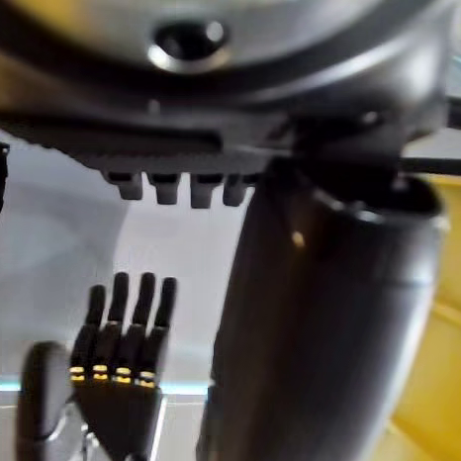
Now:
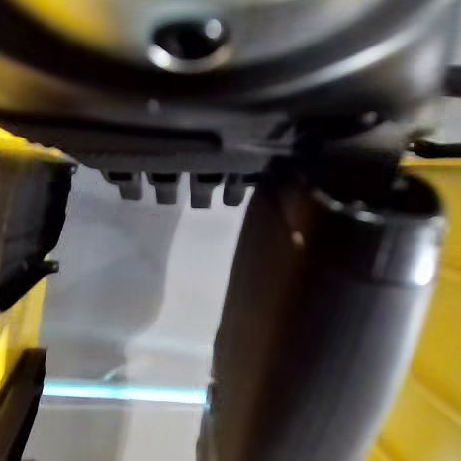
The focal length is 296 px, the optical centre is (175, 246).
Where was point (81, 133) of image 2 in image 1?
on the gripper
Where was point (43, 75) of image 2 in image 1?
on the gripper
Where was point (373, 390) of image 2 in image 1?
on the gripper
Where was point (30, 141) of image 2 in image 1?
on the gripper
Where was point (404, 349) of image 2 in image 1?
on the gripper
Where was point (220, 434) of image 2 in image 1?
on the gripper
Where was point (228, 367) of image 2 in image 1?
on the gripper
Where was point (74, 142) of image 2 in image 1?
on the gripper
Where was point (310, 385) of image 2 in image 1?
on the gripper
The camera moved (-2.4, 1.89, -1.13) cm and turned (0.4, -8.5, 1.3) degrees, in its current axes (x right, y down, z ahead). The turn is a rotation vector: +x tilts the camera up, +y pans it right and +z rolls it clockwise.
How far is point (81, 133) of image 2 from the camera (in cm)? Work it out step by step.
In image 1: it moves with the camera, so can't triangulate
Depth ≈ 5.7 cm
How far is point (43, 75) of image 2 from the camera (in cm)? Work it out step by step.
In image 1: it moves with the camera, so can't triangulate
Depth ≈ 4.7 cm
